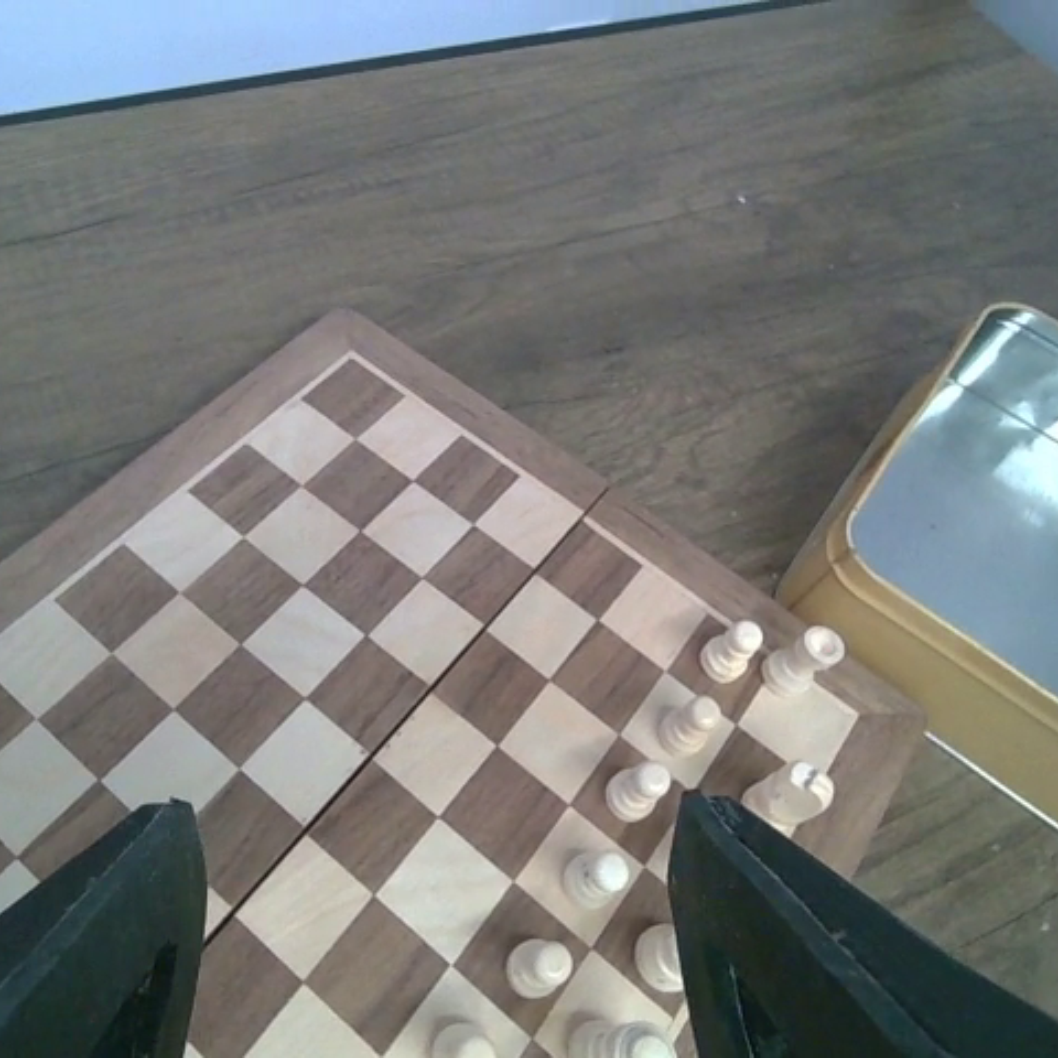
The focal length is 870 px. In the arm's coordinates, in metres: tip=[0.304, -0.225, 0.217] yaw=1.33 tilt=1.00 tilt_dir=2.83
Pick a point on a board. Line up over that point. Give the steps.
Board: at (378, 935)
Where the gripper would land: (372, 991)
Gap right in the picture ≈ 0.001 m
Gap up in the picture ≈ 0.015 m
Picture right, in the arm's axes = (cos(yaw), sin(yaw)) = (cos(1.33), sin(1.33)) = (0.238, 0.971)
Picture up, in the arm's axes = (-sin(yaw), cos(yaw)) = (-0.971, 0.238)
Move = gap right × picture right + gap up × picture up = 0.001 × (0.238, 0.971) + 0.015 × (-0.971, 0.238) = (-0.014, 0.005) m
Target = tip + move = (0.304, -0.225) + (-0.014, 0.005) = (0.290, -0.220) m
Length of the move = √((-0.014)² + 0.005²) = 0.015 m
Already lined up (within 0.02 m)? 0.015 < 0.02, so yes
